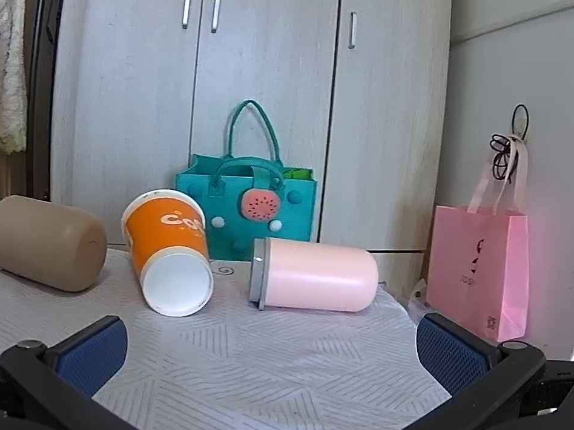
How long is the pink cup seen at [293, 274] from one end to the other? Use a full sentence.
The object referred to as the pink cup seen at [293, 274] is roughly 0.113 meters long.
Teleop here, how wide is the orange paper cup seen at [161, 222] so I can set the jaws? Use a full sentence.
The orange paper cup seen at [161, 222] is roughly 0.067 meters across.
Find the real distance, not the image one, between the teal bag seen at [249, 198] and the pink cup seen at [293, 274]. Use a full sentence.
As the crow flies, the teal bag seen at [249, 198] to the pink cup seen at [293, 274] is 0.537 meters.
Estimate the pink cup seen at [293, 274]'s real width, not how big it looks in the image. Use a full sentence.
The estimated width of the pink cup seen at [293, 274] is 0.058 meters.
